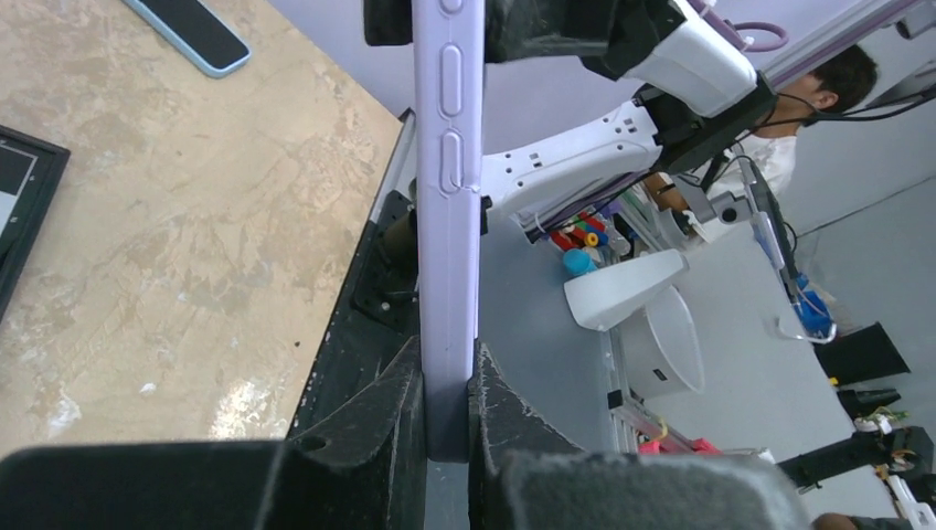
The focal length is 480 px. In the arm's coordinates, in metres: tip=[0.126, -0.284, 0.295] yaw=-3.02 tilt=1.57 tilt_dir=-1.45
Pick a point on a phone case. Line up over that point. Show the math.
Phone case: at (449, 60)
Spot straight below the gripper: (156, 519)
Gap right in the picture: about -0.059 m (as if seen from straight overhead; perspective puts the point's pixel right of the landing spot)
Gap up in the picture: about 0.004 m
Picture right, in the arm's axes = (cos(yaw), sin(yaw)) = (cos(-3.02), sin(-3.02)) = (-0.993, -0.121)
Picture up, in the arm's axes = (-sin(yaw), cos(yaw)) = (0.121, -0.993)
Move = gap right * picture right + gap up * picture up = -0.059 * (-0.993, -0.121) + 0.004 * (0.121, -0.993) = (0.059, 0.003) m
Goal = tip + move = (0.126, -0.284) + (0.059, 0.003) = (0.185, -0.281) m
Length of the move = sqrt(0.059^2 + 0.003^2) = 0.059 m
Lined up before moving (within 0.02 m)? 0.059 >= 0.02, so no
